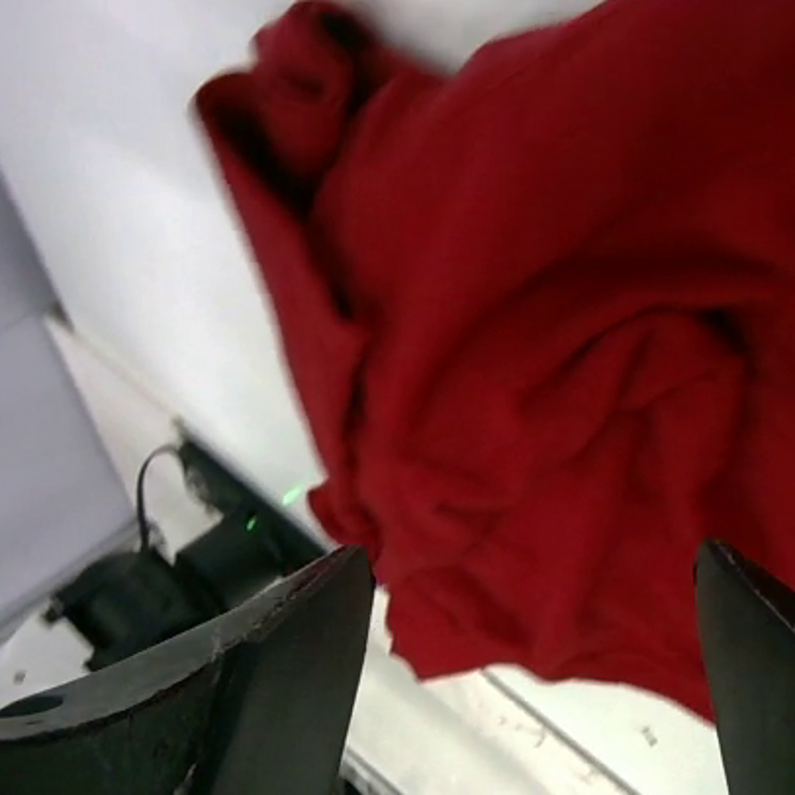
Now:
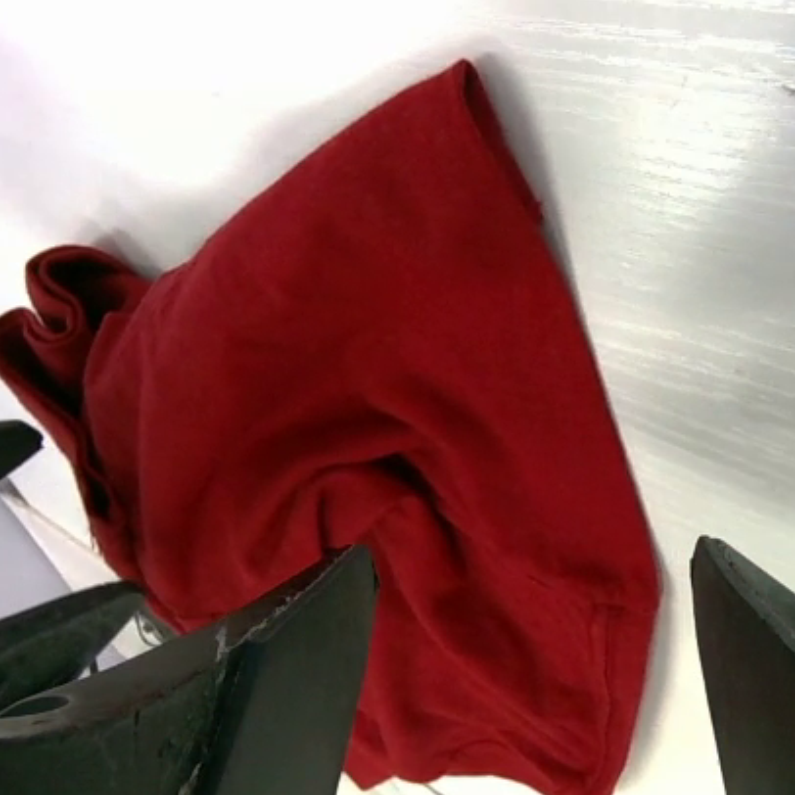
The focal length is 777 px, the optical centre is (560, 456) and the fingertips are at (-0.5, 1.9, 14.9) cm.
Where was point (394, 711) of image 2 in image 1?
[573, 602]
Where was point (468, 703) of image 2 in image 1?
[649, 609]
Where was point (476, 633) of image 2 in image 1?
[725, 530]
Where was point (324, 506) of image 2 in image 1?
[629, 355]
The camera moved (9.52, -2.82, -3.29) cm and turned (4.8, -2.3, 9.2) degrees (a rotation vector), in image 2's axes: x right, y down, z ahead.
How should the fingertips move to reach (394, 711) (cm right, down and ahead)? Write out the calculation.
Match in image 1: (573, 602)
Lens distortion: small
Without the rotation = (573, 602) rotated by (-4.8, 2.3, -9.2) degrees = (634, 664)
Parallax in x = 634 - 394 = 240 px
Pixels from centre = 634 - 560 = 74 px
Depth = (focal length × move right - pixels from centre × move ahead) / parallax = (777 × 9.52 - 74 × (-3.29)) / 240 = (7397.04 - (-243.46)) / 240 = 7640.5 / 240 = 31.8 cm
Right of the camera = (x - centre x) × depth / focal length = (394 - 560) × 31.8 / 777 = -6.8 cm
Down from the camera = (y - centre y) × depth / focal length = (711 - 456) × 31.8 / 777 = 10.4 cm
Offset = (right, down, depth) - fingertips = (-6.8, 10.4, 31.8) - (-0.5, 1.9, 14.9) = (-6.3, 8.5, 16.9) cm
Between the fingers? no
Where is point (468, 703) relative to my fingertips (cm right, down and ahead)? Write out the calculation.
Match in image 1: (649, 609)
Lens distortion: small
Without the rotation = (649, 609) rotated by (-4.8, 2.3, -9.2) degrees = (712, 659)
Parallax in x = 712 - 468 = 244 px
Pixels from centre = 712 - 560 = 152 px
Depth = (focal length × move right - pixels from centre × move ahead) / parallax = (777 × 9.52 - 152 × (-3.29)) / 244 = (7397.04 - (-500.08)) / 244 = 7897.12 / 244 = 32.4 cm
Right of the camera = (x - centre x) × depth / focal length = (468 - 560) × 32.4 / 777 = -3.8 cm
Down from the camera = (y - centre y) × depth / focal length = (703 - 456) × 32.4 / 777 = 10.3 cm
Offset = (right, down, depth) - fingertips = (-3.8, 10.3, 32.4) - (-0.5, 1.9, 14.9) = (-3.3, 8.4, 17.5) cm
Between the fingers? no
